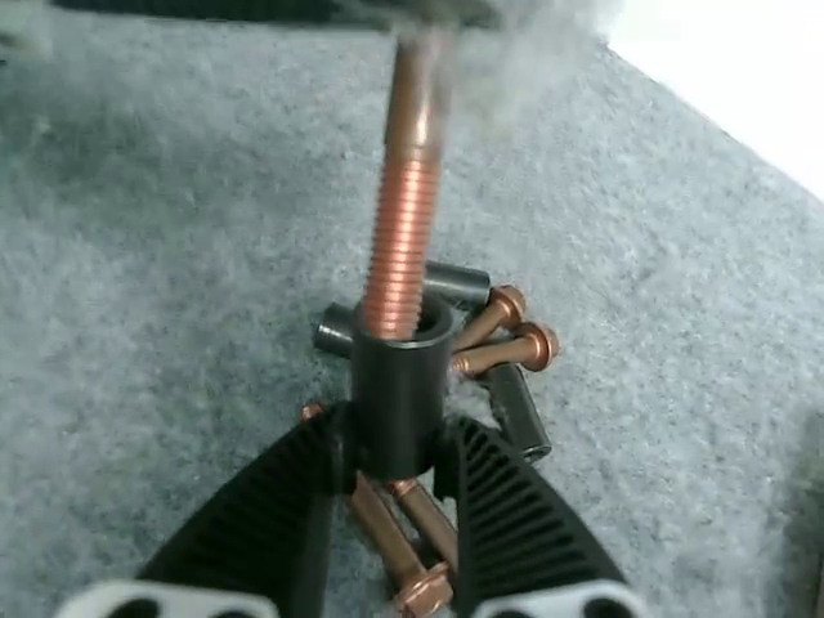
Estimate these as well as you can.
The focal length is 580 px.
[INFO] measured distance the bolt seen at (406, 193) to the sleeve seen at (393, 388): 0.036 metres.
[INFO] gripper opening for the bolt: 0.010 metres.
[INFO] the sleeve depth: 0.109 metres.
